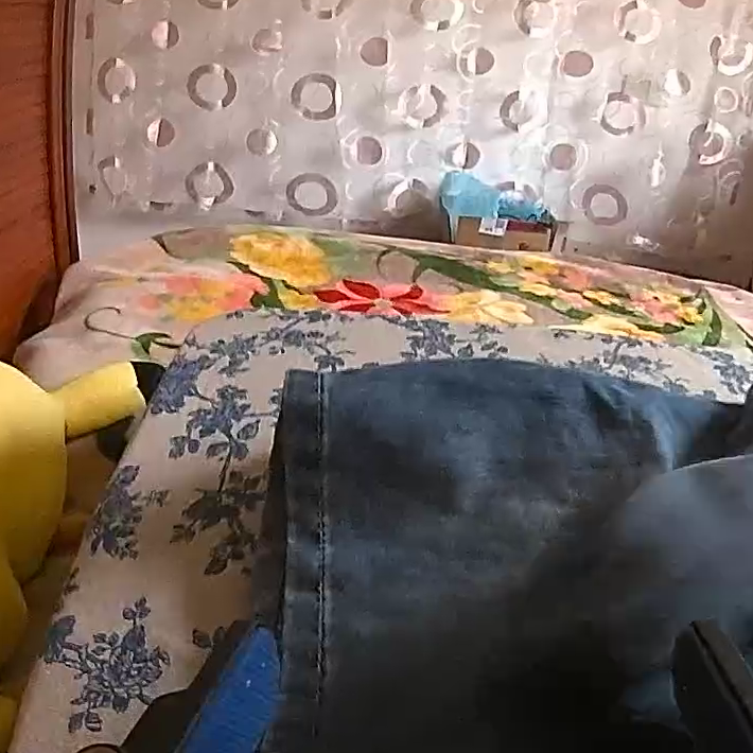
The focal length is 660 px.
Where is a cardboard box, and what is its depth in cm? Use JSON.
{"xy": [528, 231], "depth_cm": 178.8}
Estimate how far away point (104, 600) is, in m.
0.215
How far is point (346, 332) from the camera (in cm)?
40.9
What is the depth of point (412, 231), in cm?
193.2
